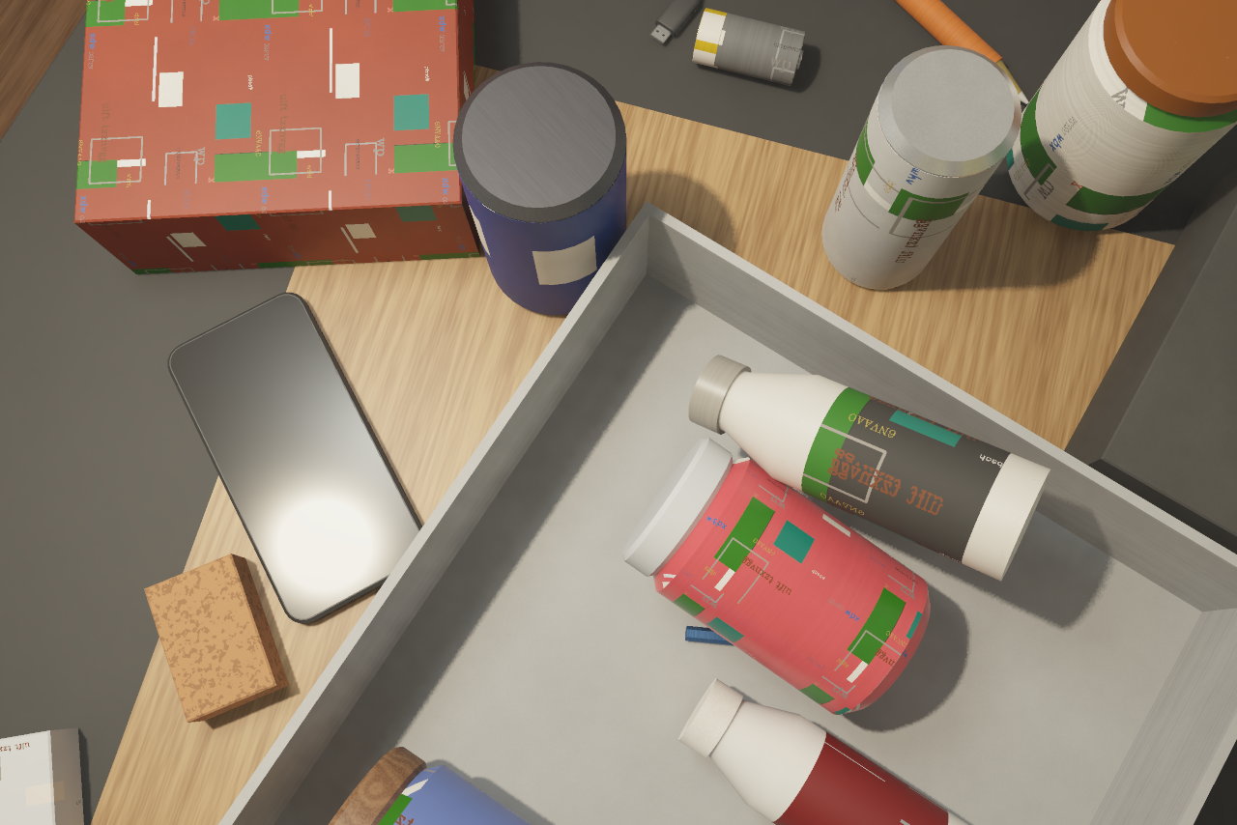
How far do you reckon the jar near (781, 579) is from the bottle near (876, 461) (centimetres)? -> Approx. 5.8cm
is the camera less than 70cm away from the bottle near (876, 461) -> Yep
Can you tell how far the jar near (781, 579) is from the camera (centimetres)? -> Approx. 44.1cm
